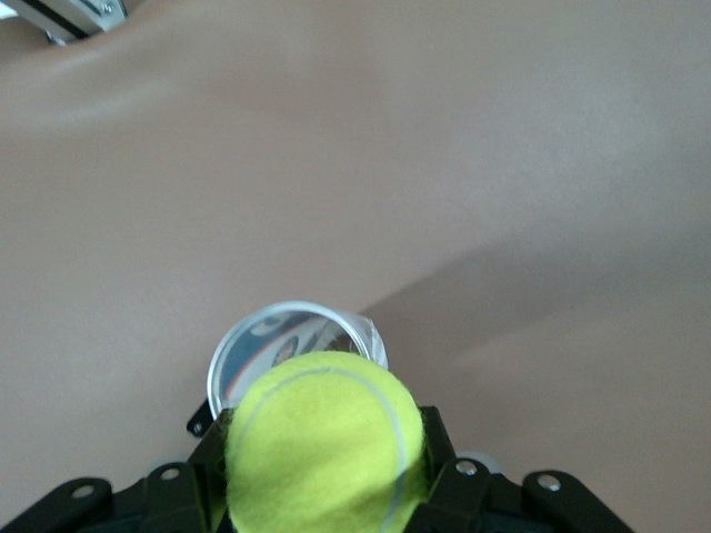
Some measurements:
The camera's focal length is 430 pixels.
Could you work out the distance between the spot at pixel (621, 335) and the spot at pixel (551, 345)?
a) 4.1cm
b) 6.0cm
c) 8.8cm
d) 12.9cm
-> b
How much distance lies between the spot at pixel (62, 33) and the spot at pixel (542, 151), point to point?
a) 27.8cm
b) 44.9cm
-> b
Tell me how far into the scene the spot at pixel (62, 33) sits, measured from the camera.
a) 39.4cm
b) 105.7cm
c) 64.5cm
-> a
What's the depth of the spot at pixel (621, 335) in this frame?
a) 16.4cm
b) 24.7cm
c) 37.0cm
-> c
Is it more than 30cm from the camera to the spot at pixel (140, 44)?
a) Yes
b) No
-> a
what depth is the spot at pixel (114, 70) at
a) 29.0cm
b) 40.8cm
-> b
If you stretched a string from the spot at pixel (140, 44) straight to the spot at pixel (249, 220), how long would it be?
a) 60.1cm
b) 11.4cm
c) 34.5cm
d) 19.8cm
-> d
Find the depth of the spot at pixel (542, 151).
a) 37.3cm
b) 22.8cm
-> a
